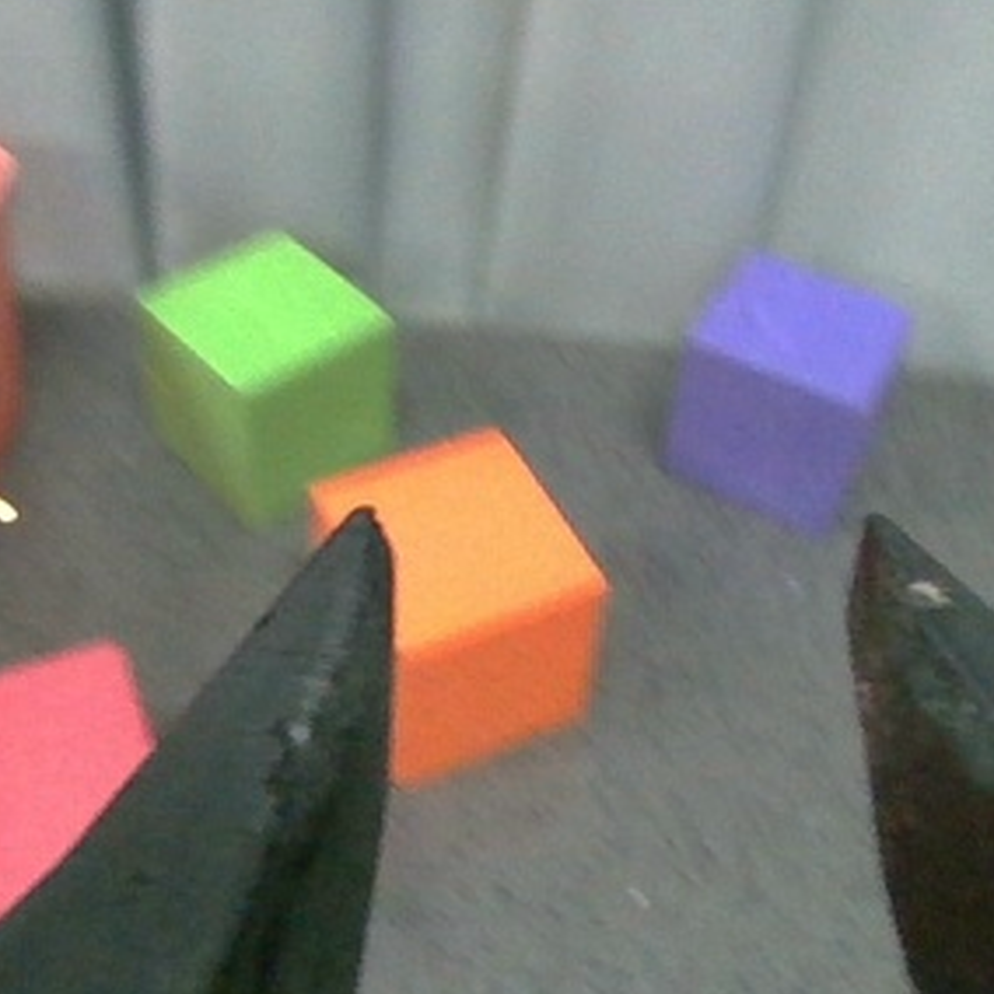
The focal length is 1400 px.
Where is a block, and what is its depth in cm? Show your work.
Pixel: (502, 593)
Edge pixels: (425, 449), (520, 742)
Size in pixels = sqrt((520 - 425)**2 + (742 - 449)**2) = 308 px
True size ~ 8.9 cm
Depth = focal length * true size / size in pixels = 1400 * 8.9 / 308 = 40.5 cm
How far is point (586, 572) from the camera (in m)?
0.386
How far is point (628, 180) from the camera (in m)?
0.516
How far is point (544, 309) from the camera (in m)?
0.555
